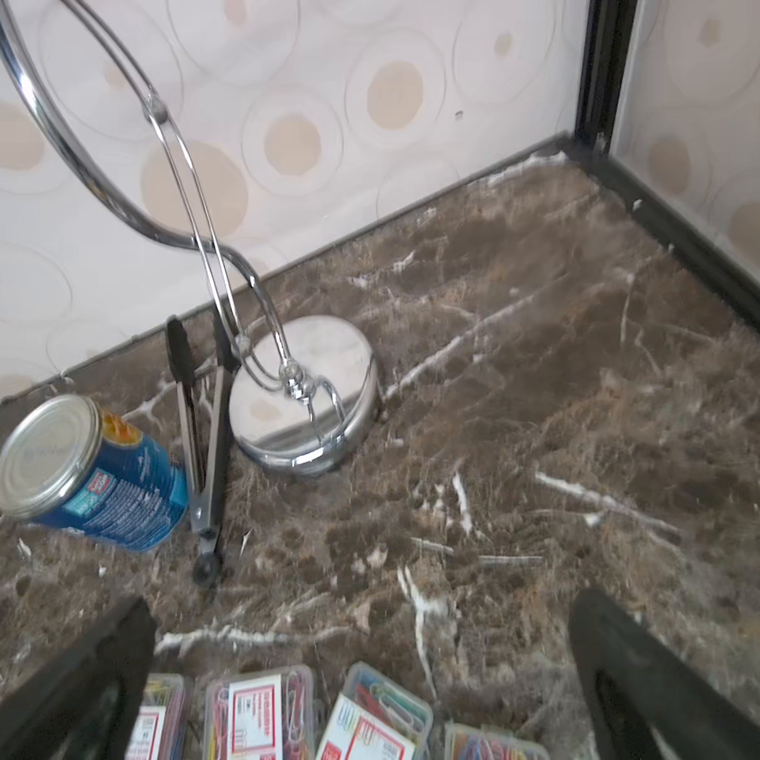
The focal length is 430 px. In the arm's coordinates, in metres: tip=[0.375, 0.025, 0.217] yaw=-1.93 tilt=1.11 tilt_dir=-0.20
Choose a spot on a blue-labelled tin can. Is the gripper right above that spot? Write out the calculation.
Blue-labelled tin can: pixel (81, 476)
Spot straight below the gripper: (467, 672)
Gap right in the image ≈ -0.227 m
Gap up in the image ≈ 0.098 m
Image right, in the arm's axes = (cos(yaw), sin(yaw)) = (cos(-1.93), sin(-1.93)) = (-0.352, -0.936)
Image up, in the arm's axes = (-sin(yaw), cos(yaw)) = (0.936, -0.352)
Move = gap right × image right + gap up × image up = -0.227 × (-0.352, -0.936) + 0.098 × (0.936, -0.352) = (0.172, 0.178) m
New position = tip + move = (0.375, 0.025) + (0.172, 0.178) = (0.547, 0.203) m
Distance to move = √(0.172² + 0.178²) = 0.248 m
Lined up (within 0.02 m)? 0.248 ≥ 0.02, so no
